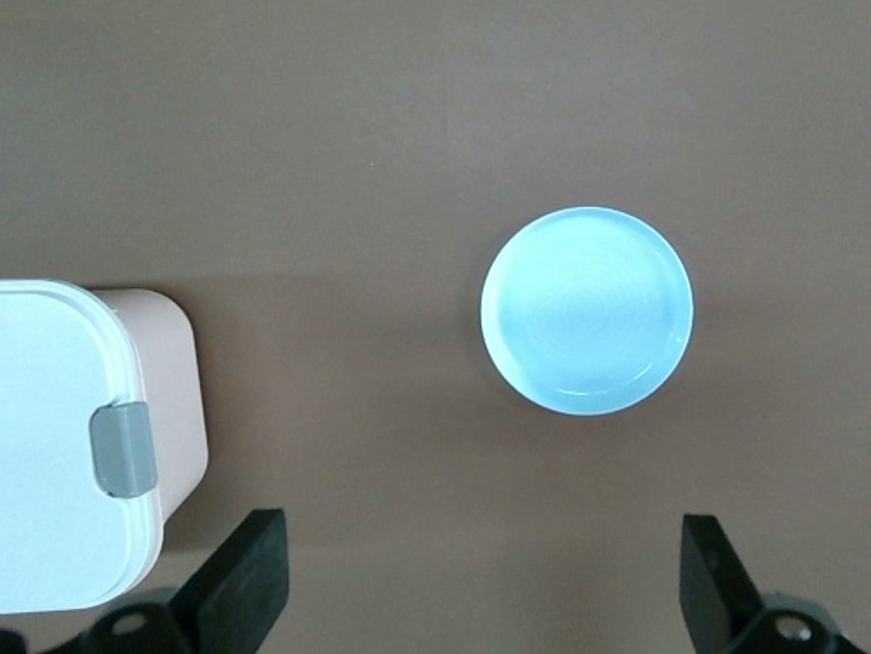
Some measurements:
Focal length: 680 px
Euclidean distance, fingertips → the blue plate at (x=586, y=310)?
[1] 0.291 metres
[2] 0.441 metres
[2]
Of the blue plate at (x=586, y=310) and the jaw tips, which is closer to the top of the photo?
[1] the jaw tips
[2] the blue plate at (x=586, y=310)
[2]
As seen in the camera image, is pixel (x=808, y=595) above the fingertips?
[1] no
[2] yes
[1]
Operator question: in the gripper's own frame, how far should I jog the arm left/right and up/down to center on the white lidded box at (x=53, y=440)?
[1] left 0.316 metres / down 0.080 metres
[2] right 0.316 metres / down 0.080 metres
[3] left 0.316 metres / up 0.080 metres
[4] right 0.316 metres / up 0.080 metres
[1]
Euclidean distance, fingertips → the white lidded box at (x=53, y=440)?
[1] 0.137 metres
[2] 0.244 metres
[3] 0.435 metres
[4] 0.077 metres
[3]
